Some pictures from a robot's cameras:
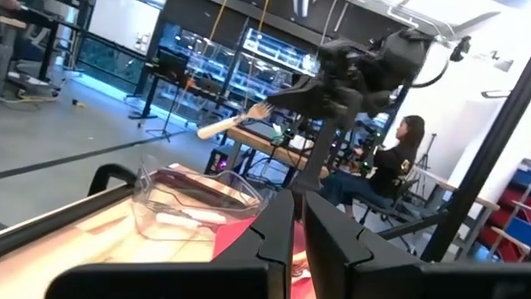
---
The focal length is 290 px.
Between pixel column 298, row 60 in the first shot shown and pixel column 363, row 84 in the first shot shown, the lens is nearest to pixel column 363, row 84 in the first shot shown.
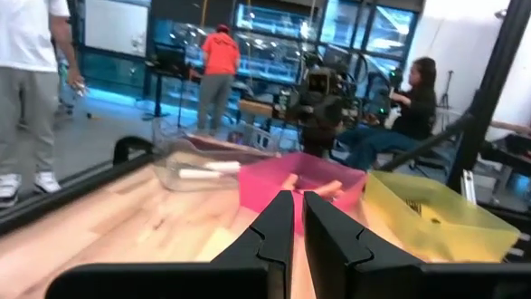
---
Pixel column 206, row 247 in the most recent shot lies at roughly 0.41 m from the camera.
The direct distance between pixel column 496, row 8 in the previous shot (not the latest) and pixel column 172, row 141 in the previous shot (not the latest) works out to 4.36 m.
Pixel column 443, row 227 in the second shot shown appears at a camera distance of 0.46 m.
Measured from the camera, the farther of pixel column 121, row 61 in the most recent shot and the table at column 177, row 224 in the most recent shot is pixel column 121, row 61 in the most recent shot.
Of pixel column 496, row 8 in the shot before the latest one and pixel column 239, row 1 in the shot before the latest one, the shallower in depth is pixel column 496, row 8 in the shot before the latest one.
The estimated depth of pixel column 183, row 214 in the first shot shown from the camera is 0.64 m.
